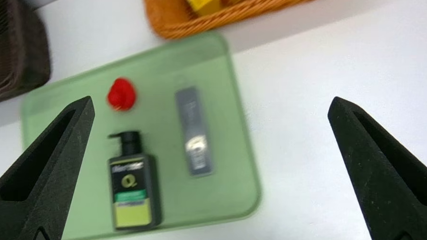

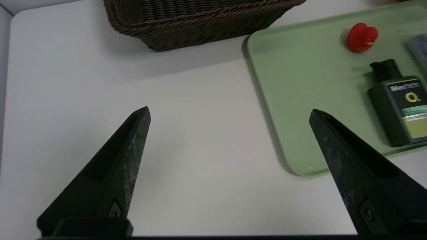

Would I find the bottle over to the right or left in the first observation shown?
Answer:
left
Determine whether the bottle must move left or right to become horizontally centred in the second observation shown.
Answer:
left
